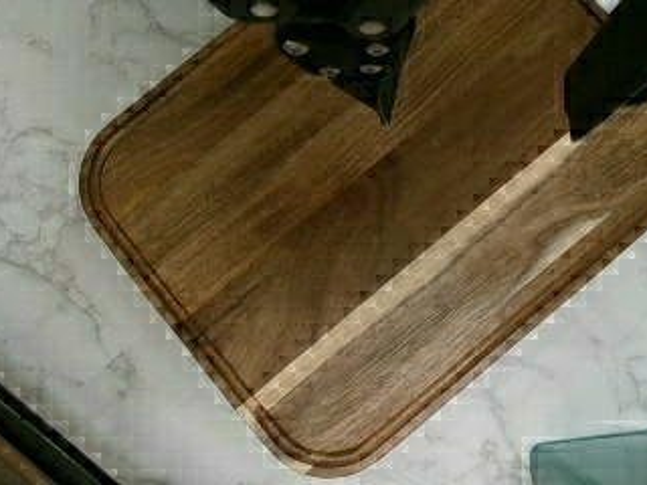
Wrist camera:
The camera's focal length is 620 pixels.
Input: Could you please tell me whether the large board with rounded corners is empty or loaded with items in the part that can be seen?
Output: It looks empty
Input: What's the camera's distance to the flat dark wooden tray @ (368, 263) in m?
Output: 0.445m
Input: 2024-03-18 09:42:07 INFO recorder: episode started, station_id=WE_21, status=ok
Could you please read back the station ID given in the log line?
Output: WE_21
Input: So how far away from us is the surface at (269, 116) in this picture in m?
Output: 0.467m
Input: Tell me the distance between the camera and the marble counter @ (15, 251). Give it in m.
Output: 0.480m
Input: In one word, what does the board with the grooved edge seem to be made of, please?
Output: Wood
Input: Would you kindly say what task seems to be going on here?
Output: Unclear; the gripper is over a board
